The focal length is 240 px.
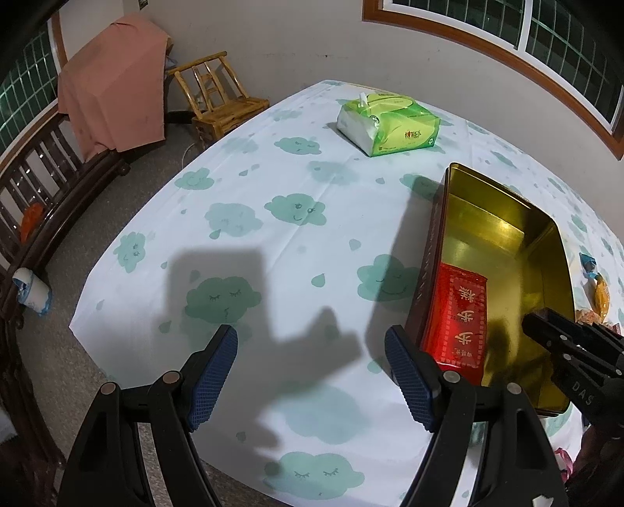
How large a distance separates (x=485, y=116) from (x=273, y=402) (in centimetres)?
133.3

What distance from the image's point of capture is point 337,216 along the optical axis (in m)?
0.242

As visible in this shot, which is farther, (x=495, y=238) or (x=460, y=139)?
(x=460, y=139)

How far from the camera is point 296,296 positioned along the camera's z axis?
0.197m

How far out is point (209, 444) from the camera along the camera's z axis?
0.432ft

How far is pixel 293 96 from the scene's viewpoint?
1.423 feet

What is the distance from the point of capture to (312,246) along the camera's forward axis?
22.3 centimetres

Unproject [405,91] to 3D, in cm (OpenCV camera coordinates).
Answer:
(46.7, -85.4, 89.1)

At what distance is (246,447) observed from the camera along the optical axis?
0.133 m

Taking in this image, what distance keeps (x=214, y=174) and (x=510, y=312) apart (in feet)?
1.274

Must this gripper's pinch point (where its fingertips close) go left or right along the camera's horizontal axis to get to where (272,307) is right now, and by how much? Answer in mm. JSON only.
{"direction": "left", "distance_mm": 31}

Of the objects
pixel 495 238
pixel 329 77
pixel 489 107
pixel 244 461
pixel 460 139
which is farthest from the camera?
pixel 329 77

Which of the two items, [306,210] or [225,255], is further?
[306,210]

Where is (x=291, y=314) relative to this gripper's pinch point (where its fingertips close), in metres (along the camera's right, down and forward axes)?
(-0.015, 0.004, 0.059)

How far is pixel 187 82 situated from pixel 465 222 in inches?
69.91

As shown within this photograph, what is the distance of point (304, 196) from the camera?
0.258 m

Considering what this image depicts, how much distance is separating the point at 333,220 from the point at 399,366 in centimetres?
17.3

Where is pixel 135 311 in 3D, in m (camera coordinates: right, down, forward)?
(-0.173, 0.045, 0.187)

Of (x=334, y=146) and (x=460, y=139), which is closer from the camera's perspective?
(x=334, y=146)

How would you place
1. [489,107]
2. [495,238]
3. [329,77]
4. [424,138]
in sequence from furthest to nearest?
[329,77] > [489,107] > [424,138] > [495,238]

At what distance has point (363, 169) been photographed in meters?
0.283

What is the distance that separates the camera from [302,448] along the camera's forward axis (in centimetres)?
13.4

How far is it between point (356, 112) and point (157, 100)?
179.8 cm

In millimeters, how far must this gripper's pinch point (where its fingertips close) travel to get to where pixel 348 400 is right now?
72

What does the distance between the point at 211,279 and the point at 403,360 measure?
17.7cm

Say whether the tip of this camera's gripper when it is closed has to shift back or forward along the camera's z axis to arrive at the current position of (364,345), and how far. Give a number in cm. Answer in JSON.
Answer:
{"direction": "forward", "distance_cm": 4.4}

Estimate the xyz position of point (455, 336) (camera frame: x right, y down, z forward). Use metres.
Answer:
(0.114, 0.056, 0.160)
